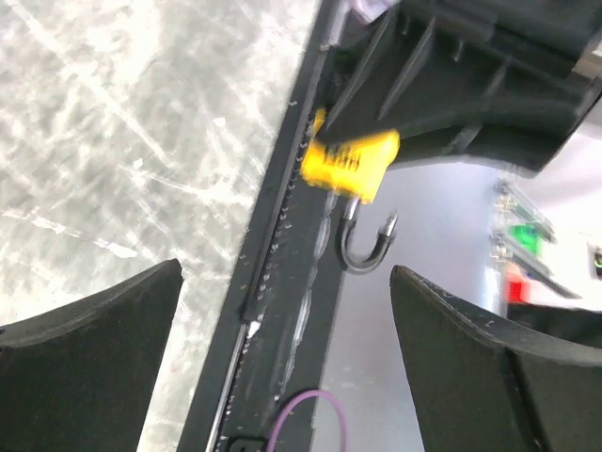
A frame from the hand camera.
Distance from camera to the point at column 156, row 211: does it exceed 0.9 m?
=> no
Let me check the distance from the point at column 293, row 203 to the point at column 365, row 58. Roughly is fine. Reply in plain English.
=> The distance separating the point at column 293, row 203 and the point at column 365, row 58 is roughly 0.29 m.
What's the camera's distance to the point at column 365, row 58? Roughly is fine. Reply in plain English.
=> Relative to the camera, the point at column 365, row 58 sits at a depth of 0.19 m.
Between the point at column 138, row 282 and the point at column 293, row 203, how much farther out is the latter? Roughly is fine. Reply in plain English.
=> Depth-wise, the point at column 293, row 203 exceeds the point at column 138, row 282 by 0.36 m.
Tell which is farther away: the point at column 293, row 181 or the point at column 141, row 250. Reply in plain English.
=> Between the point at column 293, row 181 and the point at column 141, row 250, the one lying at greater depth is the point at column 293, row 181.
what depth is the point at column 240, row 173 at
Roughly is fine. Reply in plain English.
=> Measured from the camera, the point at column 240, row 173 is 0.43 m away.
